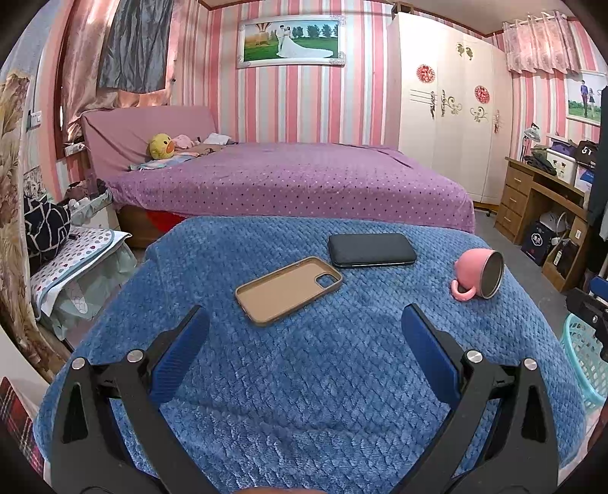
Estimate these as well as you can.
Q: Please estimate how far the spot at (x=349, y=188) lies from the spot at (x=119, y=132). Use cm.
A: 162.3 cm
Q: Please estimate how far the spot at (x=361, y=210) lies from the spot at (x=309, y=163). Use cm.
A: 44.4 cm
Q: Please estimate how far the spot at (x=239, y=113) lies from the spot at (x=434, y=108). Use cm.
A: 228.7 cm
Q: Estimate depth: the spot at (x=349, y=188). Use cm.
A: 98.2 cm
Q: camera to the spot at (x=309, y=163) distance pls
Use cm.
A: 125.6 cm
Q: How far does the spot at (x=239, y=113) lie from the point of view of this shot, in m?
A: 2.584 m
